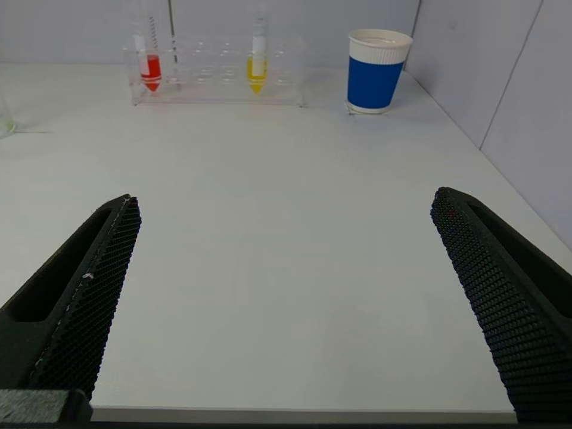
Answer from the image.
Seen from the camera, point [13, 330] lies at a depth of 6.9 centimeters.
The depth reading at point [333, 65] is 68.6 centimeters.
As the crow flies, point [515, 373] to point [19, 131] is 53.3 centimeters.
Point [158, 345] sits 23.3 centimeters from the camera.
